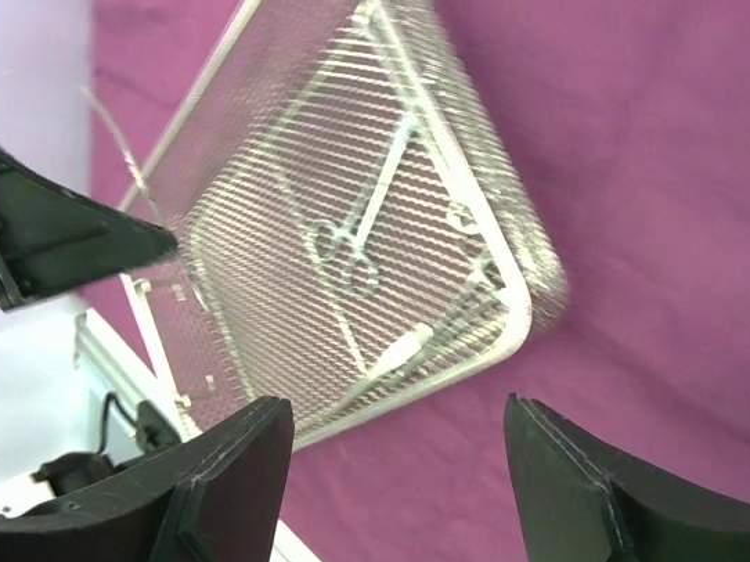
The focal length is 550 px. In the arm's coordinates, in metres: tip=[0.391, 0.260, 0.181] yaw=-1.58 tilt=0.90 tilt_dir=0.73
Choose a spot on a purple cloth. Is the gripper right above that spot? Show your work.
Purple cloth: pixel (670, 128)
Going straight down, the gripper lands at: (608, 306)
Offset right in the picture ≈ 0.019 m
Offset up in the picture ≈ 0.085 m
Picture right, in the arm's axes = (cos(yaw), sin(yaw)) = (cos(-1.58), sin(-1.58)) = (-0.009, -1.000)
Picture up, in the arm's axes = (-sin(yaw), cos(yaw)) = (1.000, -0.009)
Move = offset right · picture right + offset up · picture up = 0.019 · (-0.009, -1.000) + 0.085 · (1.000, -0.009) = (0.085, -0.020) m
Goal = tip + move = (0.391, 0.260) + (0.085, -0.020) = (0.476, 0.240) m
Distance to move = √(0.085² + (-0.020)²) = 0.087 m
Lined up (within 0.02 m)? 0.087 ≥ 0.02, so no
